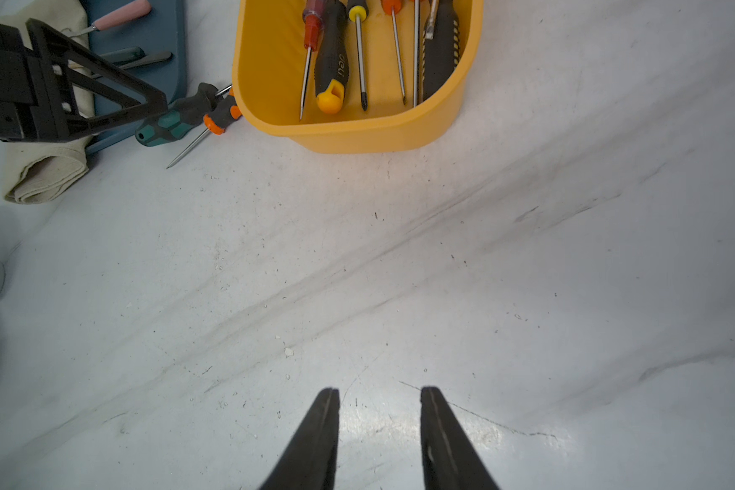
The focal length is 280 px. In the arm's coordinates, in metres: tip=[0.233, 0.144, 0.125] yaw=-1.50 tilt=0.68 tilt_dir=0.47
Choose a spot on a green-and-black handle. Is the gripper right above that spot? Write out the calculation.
Green-and-black handle: at (174, 121)
Where the gripper would land: (428, 343)
Gap right in the picture ≈ -0.238 m
Gap up in the picture ≈ 0.186 m
Picture right, in the arm's axes = (cos(yaw), sin(yaw)) = (cos(-1.50), sin(-1.50)) = (0.071, -0.997)
Picture up, in the arm's axes = (-sin(yaw), cos(yaw)) = (0.997, 0.071)
Move = gap right × picture right + gap up × picture up = -0.238 × (0.071, -0.997) + 0.186 × (0.997, 0.071) = (0.169, 0.250) m
Target = tip + move = (0.233, 0.144) + (0.169, 0.250) = (0.402, 0.394) m
Distance to move = √(0.169² + 0.250²) = 0.302 m
Lined up (within 0.02 m)? 0.302 ≥ 0.02, so no
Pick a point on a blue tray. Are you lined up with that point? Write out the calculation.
Blue tray: at (161, 29)
Where the gripper would land: (428, 343)
Gap right in the picture ≈ -0.300 m
Gap up in the picture ≈ 0.315 m
Picture right, in the arm's axes = (cos(yaw), sin(yaw)) = (cos(-1.50), sin(-1.50)) = (0.071, -0.997)
Picture up, in the arm's axes = (-sin(yaw), cos(yaw)) = (0.997, 0.071)
Move = gap right × picture right + gap up × picture up = -0.300 × (0.071, -0.997) + 0.315 × (0.997, 0.071) = (0.293, 0.321) m
Target = tip + move = (0.233, 0.144) + (0.293, 0.321) = (0.526, 0.465) m
Distance to move = √(0.293² + 0.321²) = 0.435 m
Lined up (within 0.02 m)? 0.435 ≥ 0.02, so no
